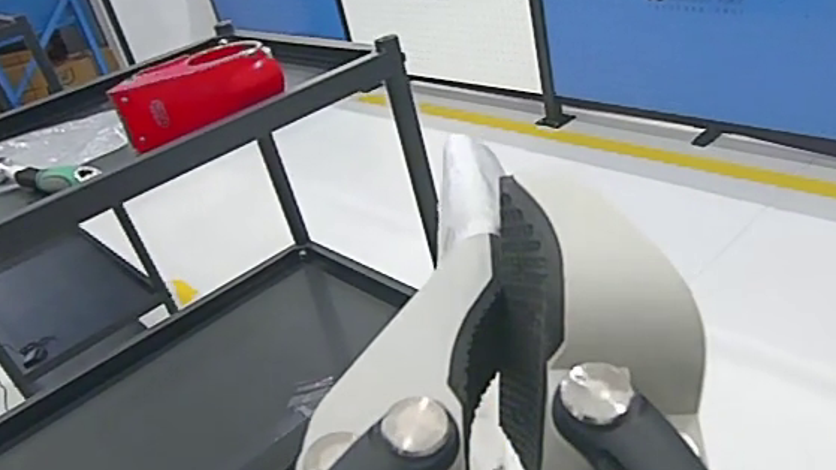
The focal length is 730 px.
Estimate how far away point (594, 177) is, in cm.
259.7
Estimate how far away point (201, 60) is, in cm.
69.0
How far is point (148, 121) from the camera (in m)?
0.629
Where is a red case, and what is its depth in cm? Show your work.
Pixel: (181, 96)
Opposite edges: (121, 121), (271, 56)
Size in the image = √((271 − 121)² + (121 − 56)²) = 163 px
Physical size ≈ 13.7 cm
Distance from the camera = focal length × physical size / size in the image = 730 × 13.7 / 163 = 61.4 cm
